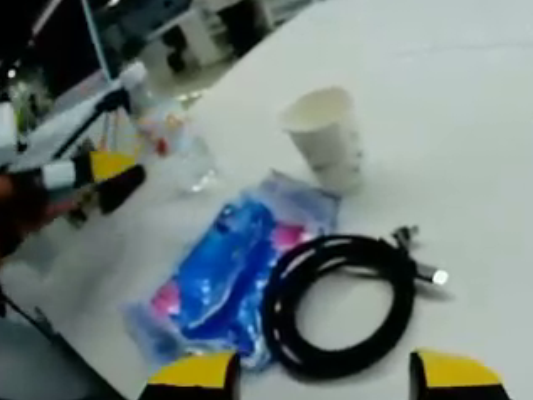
**Question:** Gust hitting the bottle at pixel (158, 116) on its outward-facing side: would it move left or right in the photo?
(1) right
(2) left
**Answer:** 1

**Question:** Looking through the camera, which side of the blue packet at pixel (204, 310) does the cup not sit on, right or left?
(1) left
(2) right
**Answer:** 1

**Question:** If two balls were rolled at equal speed straight from the camera, one to the bottle at pixel (158, 116) and one to the blue packet at pixel (204, 310), which object would be hit later, the blue packet at pixel (204, 310) or the bottle at pixel (158, 116)?
(1) the blue packet
(2) the bottle
**Answer:** 2

